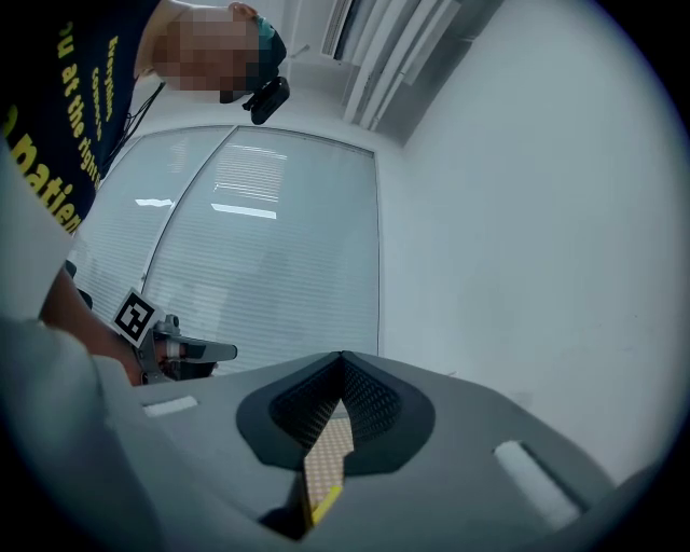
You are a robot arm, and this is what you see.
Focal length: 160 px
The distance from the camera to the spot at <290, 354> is 57.5 cm.
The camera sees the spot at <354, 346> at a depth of 64.7 cm.
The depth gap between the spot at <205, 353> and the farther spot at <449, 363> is 38.8 cm.
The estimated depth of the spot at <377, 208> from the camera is 91.6 cm.
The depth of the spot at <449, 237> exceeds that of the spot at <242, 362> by 19.4 cm.
